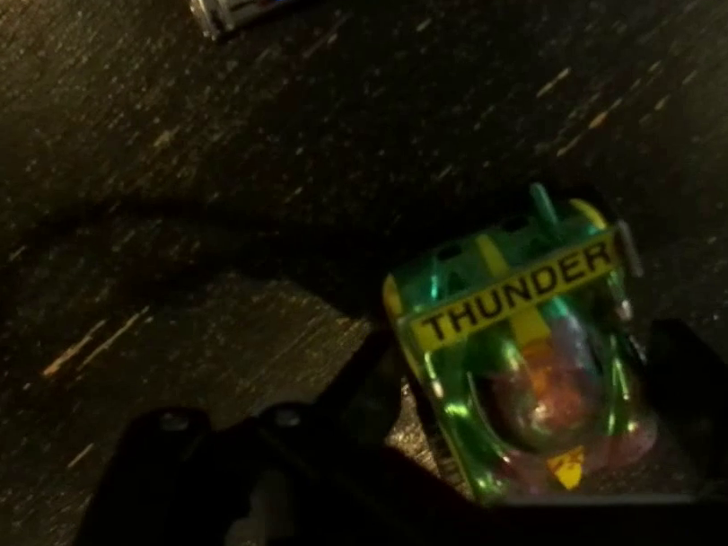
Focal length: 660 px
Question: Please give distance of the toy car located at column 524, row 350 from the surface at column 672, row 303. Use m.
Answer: 0.068 m

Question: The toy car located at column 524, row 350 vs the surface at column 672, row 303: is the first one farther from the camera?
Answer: no

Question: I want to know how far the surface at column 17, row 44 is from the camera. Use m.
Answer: 0.164 m

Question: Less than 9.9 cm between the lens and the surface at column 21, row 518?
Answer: no

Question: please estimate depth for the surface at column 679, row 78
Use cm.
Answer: 17.1 cm

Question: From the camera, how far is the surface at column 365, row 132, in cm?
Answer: 17.1 cm

